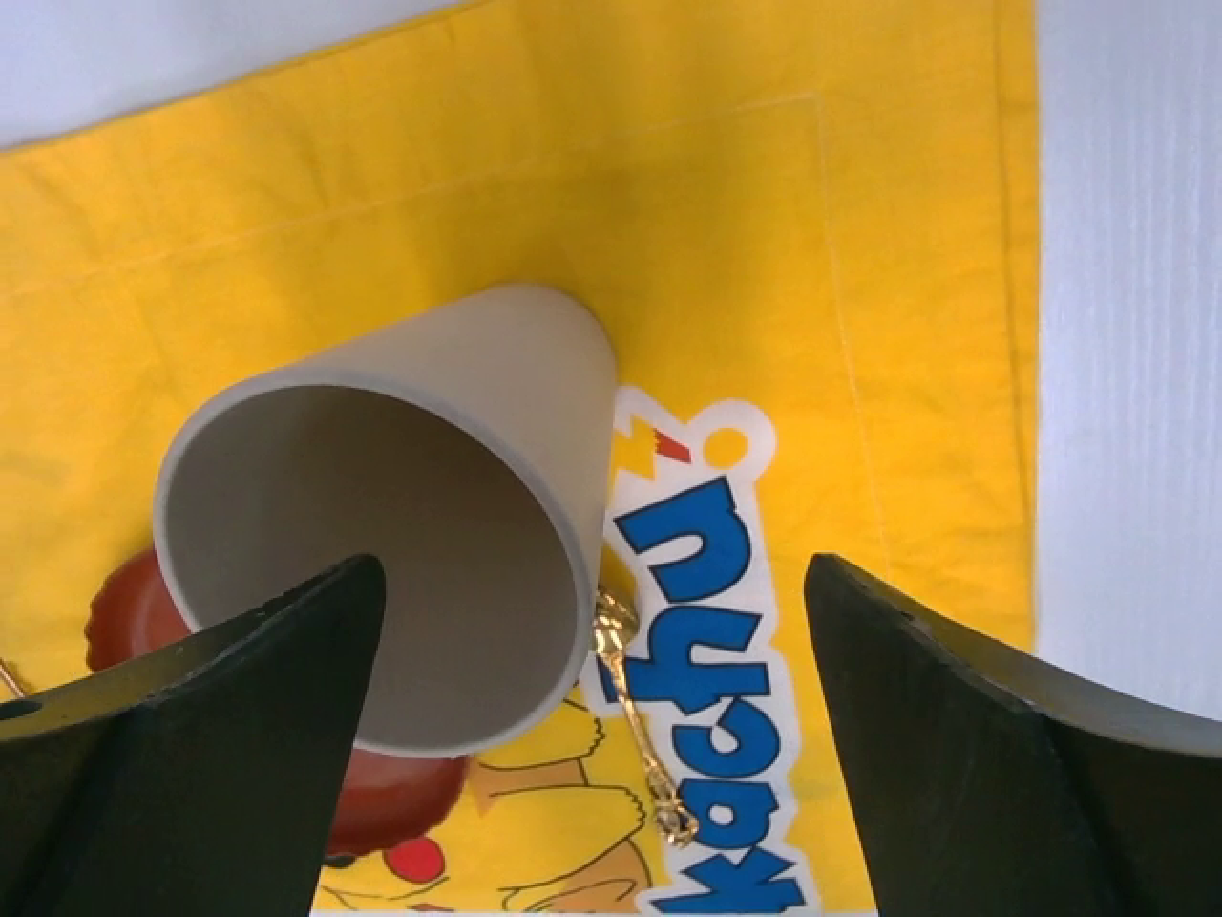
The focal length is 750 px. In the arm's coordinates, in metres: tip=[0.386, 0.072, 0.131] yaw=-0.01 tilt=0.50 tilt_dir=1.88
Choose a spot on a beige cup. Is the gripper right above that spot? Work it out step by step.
Beige cup: pixel (440, 444)
Going straight down, the gripper lands at: (592, 566)
Error right in the image ≈ -0.059 m
Error up in the image ≈ -0.006 m, ignoring height (the point only appears above the landing spot because of the viewpoint)
Image right, in the arm's axes = (cos(yaw), sin(yaw)) = (cos(-0.01), sin(-0.01)) = (1.000, -0.010)
Image up, in the arm's axes = (-sin(yaw), cos(yaw)) = (0.010, 1.000)
Move = error right * image right + error up * image up = -0.059 * (1.000, -0.010) + (-0.006) * (0.010, 1.000) = (-0.059, -0.005) m
Goal = tip + move = (0.386, 0.072) + (-0.059, -0.005) = (0.327, 0.067) m
Length of the move = sqrt((-0.059)^2 + (-0.005)^2) = 0.059 m
Lined up (within 0.02 m)? 0.059 >= 0.02, so no
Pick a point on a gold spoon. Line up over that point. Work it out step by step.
Gold spoon: pixel (617, 621)
Going straight down, the gripper lands at: (592, 566)
Error right in the image ≈ -0.009 m, ignoring height (the point only appears right of the landing spot because of the viewpoint)
Error up in the image ≈ -0.088 m
Image right, in the arm's axes = (cos(yaw), sin(yaw)) = (cos(-0.01), sin(-0.01)) = (1.000, -0.010)
Image up, in the arm's axes = (-sin(yaw), cos(yaw)) = (0.010, 1.000)
Move = error right * image right + error up * image up = -0.009 * (1.000, -0.010) + (-0.088) * (0.010, 1.000) = (-0.010, -0.088) m
Goal = tip + move = (0.386, 0.072) + (-0.010, -0.088) = (0.376, -0.016) m
Length of the move = sqrt((-0.010)^2 + (-0.088)^2) = 0.089 m
Lined up to begin with (within 0.02 m)? 0.089 >= 0.02, so no
